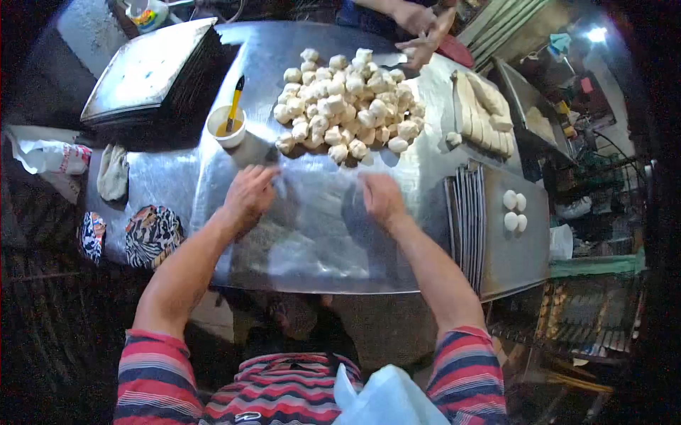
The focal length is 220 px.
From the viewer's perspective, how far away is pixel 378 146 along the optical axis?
0.550 metres

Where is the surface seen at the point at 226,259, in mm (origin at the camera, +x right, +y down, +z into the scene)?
(-226, 94, 444)

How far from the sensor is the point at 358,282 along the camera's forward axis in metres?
0.478

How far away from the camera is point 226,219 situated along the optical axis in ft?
1.268

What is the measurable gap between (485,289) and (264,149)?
640 mm

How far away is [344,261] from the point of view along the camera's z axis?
1.600 feet

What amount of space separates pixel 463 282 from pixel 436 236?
0.247 meters

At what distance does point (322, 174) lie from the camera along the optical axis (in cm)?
51.8

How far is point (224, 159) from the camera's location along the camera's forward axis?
476 mm

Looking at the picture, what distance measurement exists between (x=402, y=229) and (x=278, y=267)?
0.279m

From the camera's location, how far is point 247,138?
50.4 cm

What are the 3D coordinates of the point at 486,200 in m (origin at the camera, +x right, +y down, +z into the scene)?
(0.395, -0.041, 0.435)

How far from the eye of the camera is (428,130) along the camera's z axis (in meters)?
0.575

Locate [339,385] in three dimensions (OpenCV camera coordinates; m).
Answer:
(0.015, 0.215, 0.217)

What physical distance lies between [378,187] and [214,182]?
1.260ft

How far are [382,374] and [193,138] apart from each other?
64.7 cm

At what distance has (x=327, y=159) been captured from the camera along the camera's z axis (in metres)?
0.522

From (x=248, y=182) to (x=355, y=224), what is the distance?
262 millimetres
